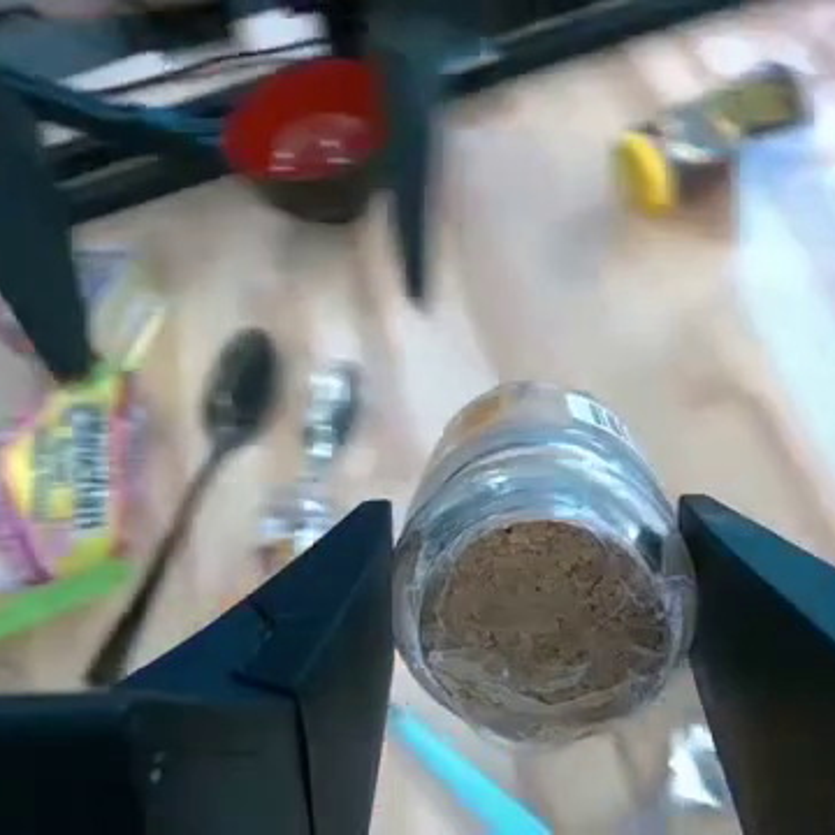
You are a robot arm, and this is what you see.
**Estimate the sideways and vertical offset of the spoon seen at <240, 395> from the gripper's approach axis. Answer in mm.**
143 mm to the left, 83 mm down

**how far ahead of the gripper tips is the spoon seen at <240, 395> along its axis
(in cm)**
30.5 cm

